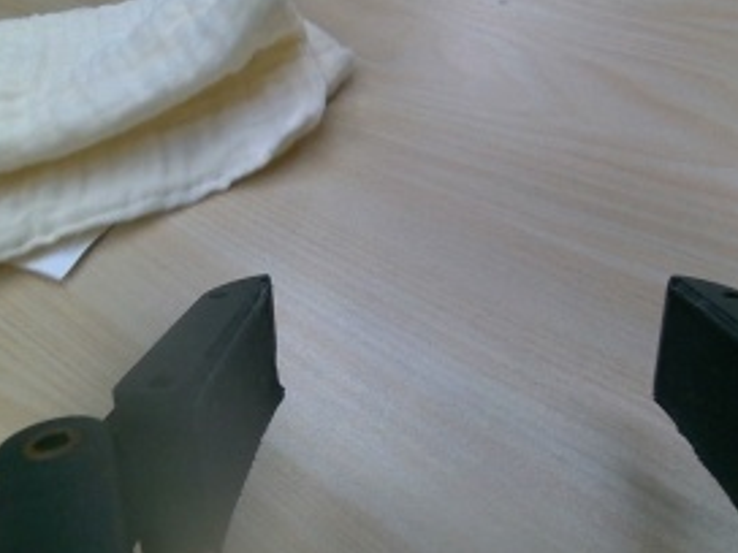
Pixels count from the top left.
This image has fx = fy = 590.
(1) How much distance separates the camera from the spot at pixel [698, 524]? No need to be exact.
Solution: 4 inches
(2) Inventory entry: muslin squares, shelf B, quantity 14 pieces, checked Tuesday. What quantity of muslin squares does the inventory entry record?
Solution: The entry records 14 pieces.
(3) distance camera the cloth seen at [88, 115]
No need to be exact.
Solution: 7 inches
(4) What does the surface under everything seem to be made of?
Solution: It seems to be wood or a wood-effect laminate.
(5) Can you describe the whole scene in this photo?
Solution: A pale, folded fabric lies at the upper left of a light surface with a wood grain, with the corner of something white and flat poking out from under it. Two dark gripper jaws reach in from the lower left and the right, with nothing held between them.
(6) The spot at pixel [180, 169] — depth? No need to be exact.
Solution: 8 inches
(7) The spot at pixel [560, 269] — depth? No need to be exact.
Solution: 6 inches
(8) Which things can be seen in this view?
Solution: Cream cloth, white flat corner, tabletop, gripper jaws
